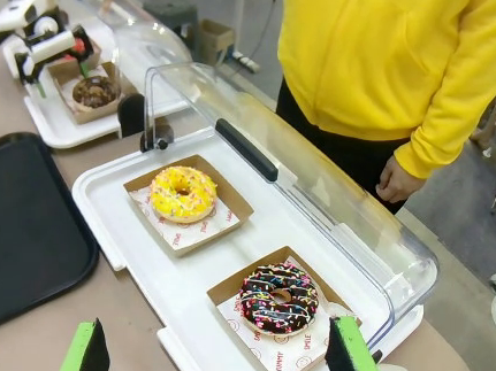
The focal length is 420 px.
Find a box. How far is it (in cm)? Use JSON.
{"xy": [182, 239], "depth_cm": 55.2}
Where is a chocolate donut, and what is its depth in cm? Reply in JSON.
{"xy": [93, 91], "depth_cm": 73.1}
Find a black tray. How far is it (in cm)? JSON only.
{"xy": [4, 240], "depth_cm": 52.2}
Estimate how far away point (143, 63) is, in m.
0.584
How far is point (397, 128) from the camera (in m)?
0.633
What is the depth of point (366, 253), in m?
0.361
